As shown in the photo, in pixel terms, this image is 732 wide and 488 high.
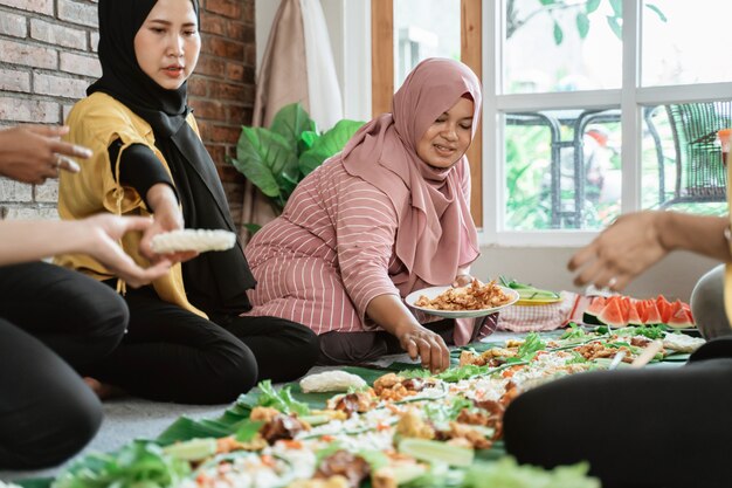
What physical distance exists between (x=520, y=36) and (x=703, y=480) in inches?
136

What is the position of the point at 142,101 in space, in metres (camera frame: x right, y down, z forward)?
(-0.56, -0.36, 2.20)

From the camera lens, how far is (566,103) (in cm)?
424

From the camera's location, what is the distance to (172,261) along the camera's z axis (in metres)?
1.63

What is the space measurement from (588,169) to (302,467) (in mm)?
3272

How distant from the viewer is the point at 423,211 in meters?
2.73

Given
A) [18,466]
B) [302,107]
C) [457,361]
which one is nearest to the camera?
[18,466]

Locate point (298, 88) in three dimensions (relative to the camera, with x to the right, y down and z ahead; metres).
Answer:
(-0.33, -0.76, 4.29)

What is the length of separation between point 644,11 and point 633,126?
545mm

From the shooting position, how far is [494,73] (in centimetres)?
437

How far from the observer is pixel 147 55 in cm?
218

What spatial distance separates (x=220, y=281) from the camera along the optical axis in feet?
7.48

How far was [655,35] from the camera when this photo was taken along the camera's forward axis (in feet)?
13.5

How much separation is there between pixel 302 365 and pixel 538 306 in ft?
4.79

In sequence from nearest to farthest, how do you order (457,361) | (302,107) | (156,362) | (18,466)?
(18,466)
(156,362)
(457,361)
(302,107)

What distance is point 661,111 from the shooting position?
161 inches

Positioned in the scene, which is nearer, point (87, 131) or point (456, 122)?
point (87, 131)

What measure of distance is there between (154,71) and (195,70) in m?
1.93

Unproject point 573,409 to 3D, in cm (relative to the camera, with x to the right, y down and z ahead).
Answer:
(29, 23, 123)

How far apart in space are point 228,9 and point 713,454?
357 centimetres

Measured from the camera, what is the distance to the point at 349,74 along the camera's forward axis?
4594mm
